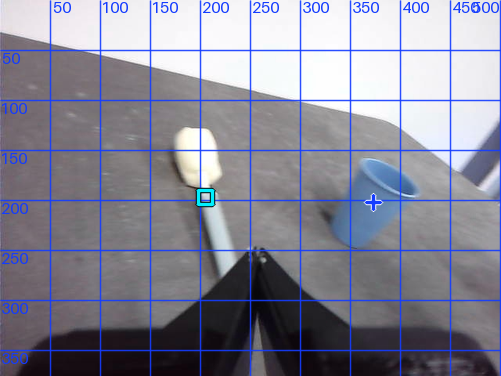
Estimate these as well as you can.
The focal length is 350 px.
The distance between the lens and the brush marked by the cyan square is 41.8 centimeters.
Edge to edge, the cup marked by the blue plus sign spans 7.0 centimeters.
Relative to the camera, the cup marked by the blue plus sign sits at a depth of 45.3 centimeters.
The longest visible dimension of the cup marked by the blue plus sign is 12.7 centimeters.
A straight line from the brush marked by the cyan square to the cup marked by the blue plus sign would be 21.3 centimeters long.
